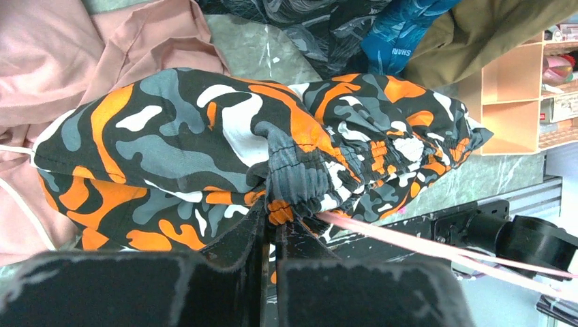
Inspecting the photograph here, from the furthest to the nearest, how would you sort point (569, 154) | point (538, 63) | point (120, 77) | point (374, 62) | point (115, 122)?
point (569, 154) → point (538, 63) → point (374, 62) → point (120, 77) → point (115, 122)

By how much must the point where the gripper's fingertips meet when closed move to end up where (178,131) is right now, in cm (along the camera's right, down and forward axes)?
(-5.6, -3.7, 1.7)

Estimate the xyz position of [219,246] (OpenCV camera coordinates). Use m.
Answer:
(-0.019, 0.023, 0.083)

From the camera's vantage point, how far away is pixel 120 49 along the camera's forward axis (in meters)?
0.274

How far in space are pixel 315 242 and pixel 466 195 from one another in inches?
21.86

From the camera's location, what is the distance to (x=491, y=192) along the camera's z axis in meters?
0.564

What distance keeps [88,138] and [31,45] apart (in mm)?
115

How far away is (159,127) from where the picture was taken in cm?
16.8

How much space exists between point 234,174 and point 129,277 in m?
0.127

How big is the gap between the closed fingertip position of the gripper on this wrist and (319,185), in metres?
0.036

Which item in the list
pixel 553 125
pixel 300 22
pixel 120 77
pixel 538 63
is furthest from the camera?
pixel 553 125

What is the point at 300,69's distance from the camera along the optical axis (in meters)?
0.383

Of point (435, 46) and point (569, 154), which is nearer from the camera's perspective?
point (435, 46)

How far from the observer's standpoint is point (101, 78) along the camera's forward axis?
25.9cm

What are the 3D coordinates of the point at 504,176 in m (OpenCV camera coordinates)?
(0.426, 0.022, 0.573)

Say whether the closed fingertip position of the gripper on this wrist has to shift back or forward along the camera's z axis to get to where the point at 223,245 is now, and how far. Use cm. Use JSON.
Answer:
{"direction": "back", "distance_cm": 6.6}

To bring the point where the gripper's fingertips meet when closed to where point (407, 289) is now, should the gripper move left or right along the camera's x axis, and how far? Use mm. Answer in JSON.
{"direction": "right", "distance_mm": 19}

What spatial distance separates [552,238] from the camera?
1.359 feet

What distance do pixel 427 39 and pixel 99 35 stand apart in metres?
0.368

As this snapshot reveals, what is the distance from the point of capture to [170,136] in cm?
16.6

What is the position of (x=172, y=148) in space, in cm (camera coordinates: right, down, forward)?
(-6.5, -0.9, 16.5)

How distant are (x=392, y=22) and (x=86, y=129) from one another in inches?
12.11

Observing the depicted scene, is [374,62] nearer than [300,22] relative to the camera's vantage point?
No

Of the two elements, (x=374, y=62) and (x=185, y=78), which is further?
(x=374, y=62)

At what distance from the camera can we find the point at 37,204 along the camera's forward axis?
271 millimetres

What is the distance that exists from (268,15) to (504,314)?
2.529 feet

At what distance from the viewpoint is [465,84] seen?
47.7 cm
